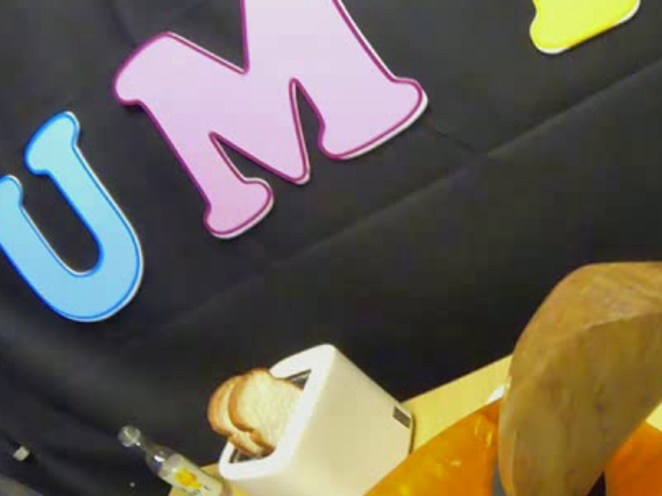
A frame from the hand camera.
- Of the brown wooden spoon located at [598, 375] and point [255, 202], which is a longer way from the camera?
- My answer is point [255, 202].
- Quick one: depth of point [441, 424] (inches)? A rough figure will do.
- I'd say 24in.
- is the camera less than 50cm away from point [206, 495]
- No.
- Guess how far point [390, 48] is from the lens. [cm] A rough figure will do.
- I'd estimate 62cm.
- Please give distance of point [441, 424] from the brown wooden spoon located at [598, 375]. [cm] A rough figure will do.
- Approximately 58cm.
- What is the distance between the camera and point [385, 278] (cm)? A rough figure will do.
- Roughly 75cm.
